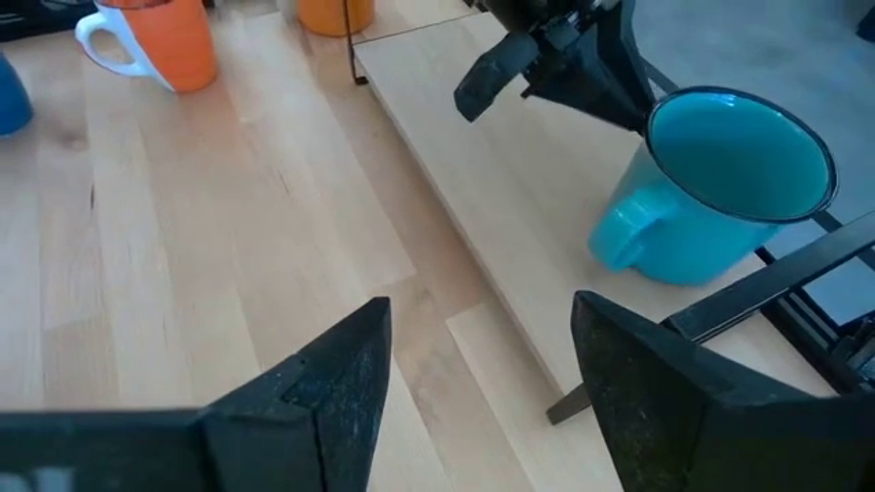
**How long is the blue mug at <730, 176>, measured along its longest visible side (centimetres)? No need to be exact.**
13 centimeters

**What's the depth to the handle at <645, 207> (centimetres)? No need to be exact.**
27 centimeters

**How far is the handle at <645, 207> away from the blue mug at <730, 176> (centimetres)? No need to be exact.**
10 centimeters

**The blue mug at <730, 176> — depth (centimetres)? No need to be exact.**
31 centimeters

